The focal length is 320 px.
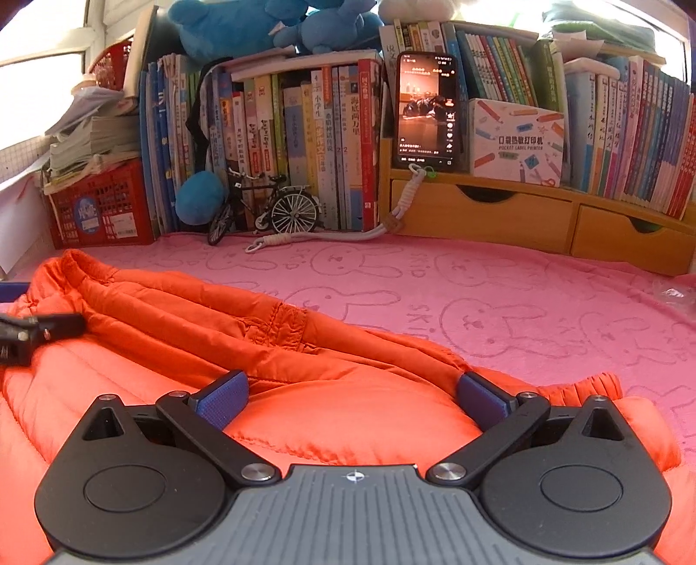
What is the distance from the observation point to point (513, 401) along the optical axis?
0.293ft

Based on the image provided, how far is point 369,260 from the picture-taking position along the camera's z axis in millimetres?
350

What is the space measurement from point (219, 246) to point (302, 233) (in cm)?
11.3

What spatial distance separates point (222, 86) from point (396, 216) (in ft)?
1.00

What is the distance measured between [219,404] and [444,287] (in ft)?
0.80

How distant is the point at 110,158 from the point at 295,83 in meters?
0.28

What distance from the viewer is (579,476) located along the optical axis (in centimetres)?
4.7

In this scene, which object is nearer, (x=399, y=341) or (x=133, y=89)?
(x=399, y=341)

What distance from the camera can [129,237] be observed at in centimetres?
44.1

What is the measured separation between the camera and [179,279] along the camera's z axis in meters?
0.16

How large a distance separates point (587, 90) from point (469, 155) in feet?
0.65

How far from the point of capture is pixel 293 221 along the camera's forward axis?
412 millimetres

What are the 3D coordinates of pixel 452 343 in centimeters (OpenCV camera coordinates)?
(7.1, 3.2, 23.2)

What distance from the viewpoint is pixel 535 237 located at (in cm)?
35.0

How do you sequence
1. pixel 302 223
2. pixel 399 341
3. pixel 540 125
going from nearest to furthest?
pixel 399 341
pixel 540 125
pixel 302 223

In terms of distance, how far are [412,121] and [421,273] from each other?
188 millimetres

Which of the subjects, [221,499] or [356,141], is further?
[356,141]

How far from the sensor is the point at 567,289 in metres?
0.29

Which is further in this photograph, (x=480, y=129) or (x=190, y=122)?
(x=190, y=122)

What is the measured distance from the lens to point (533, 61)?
301 millimetres

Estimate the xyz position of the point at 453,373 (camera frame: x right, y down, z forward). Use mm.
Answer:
(42, 31, 133)

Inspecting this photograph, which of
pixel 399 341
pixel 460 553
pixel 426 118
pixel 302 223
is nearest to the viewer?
pixel 460 553

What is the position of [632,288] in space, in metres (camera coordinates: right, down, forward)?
(0.323, -0.013, 0.278)
